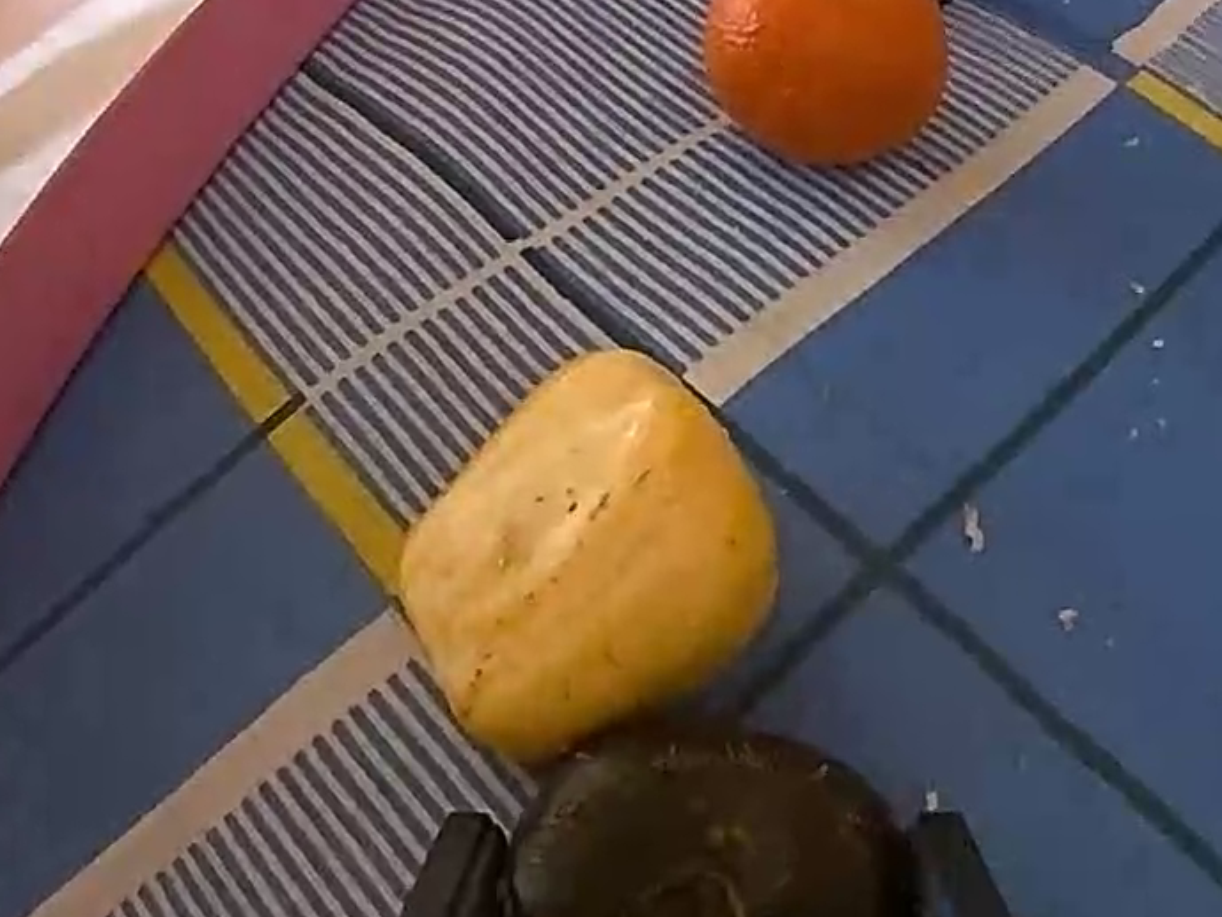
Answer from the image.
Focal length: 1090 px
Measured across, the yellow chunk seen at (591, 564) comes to 1.7in.
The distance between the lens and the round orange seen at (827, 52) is 5.9in.
